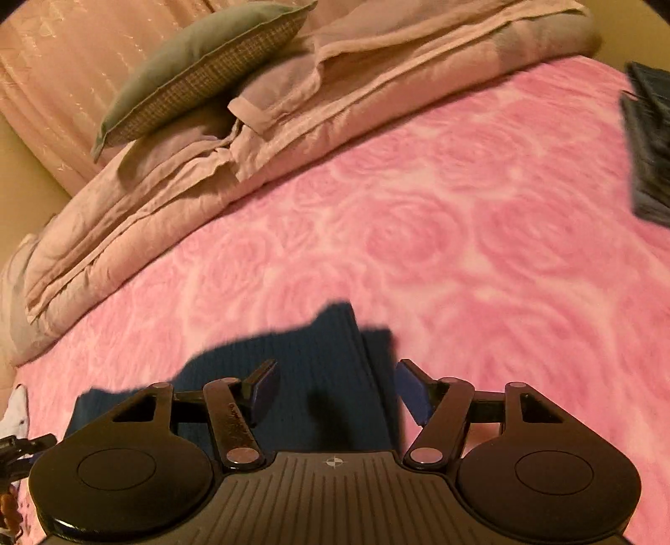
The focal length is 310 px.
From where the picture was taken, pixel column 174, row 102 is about 390 mm away.
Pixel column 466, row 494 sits 44 mm from the camera.
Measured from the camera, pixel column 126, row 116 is 353 mm away.
